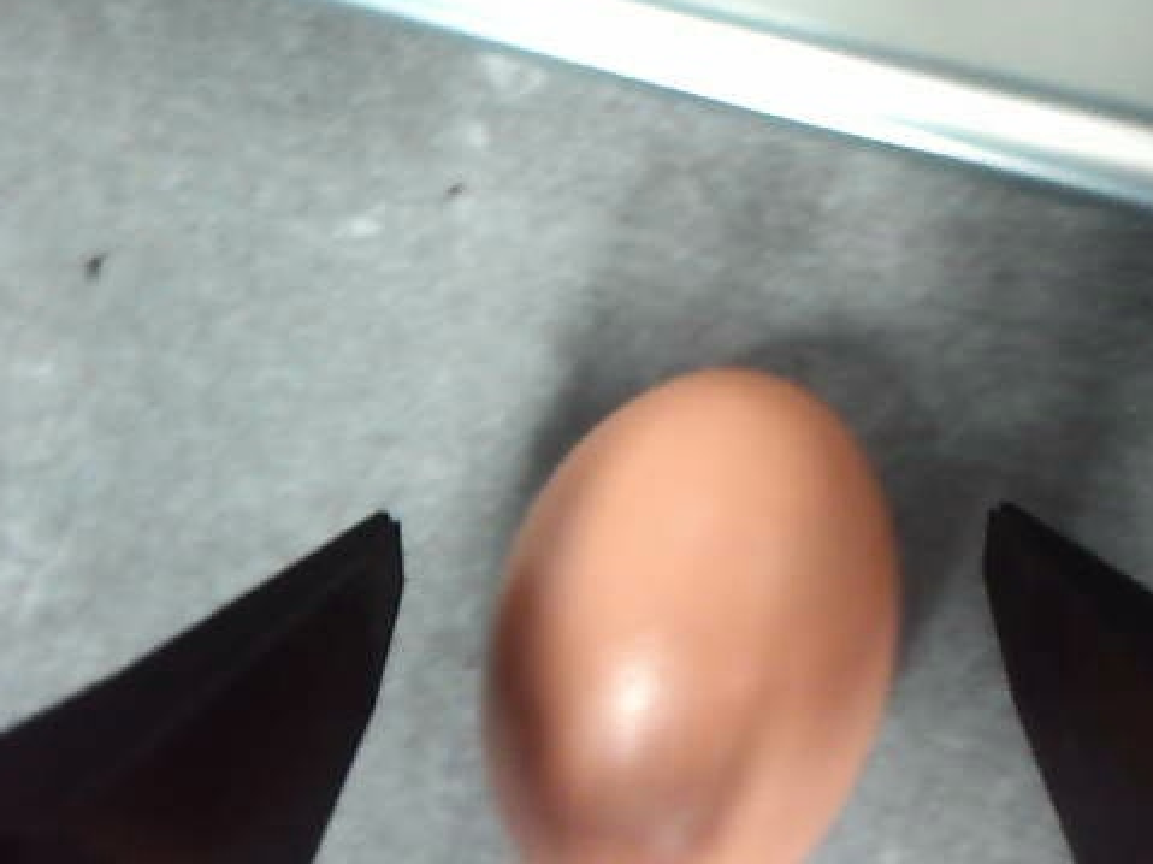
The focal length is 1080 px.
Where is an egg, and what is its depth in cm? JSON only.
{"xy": [699, 622], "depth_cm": 10.7}
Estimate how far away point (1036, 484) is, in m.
0.134
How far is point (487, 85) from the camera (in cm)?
15.4
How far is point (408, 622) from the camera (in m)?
0.143
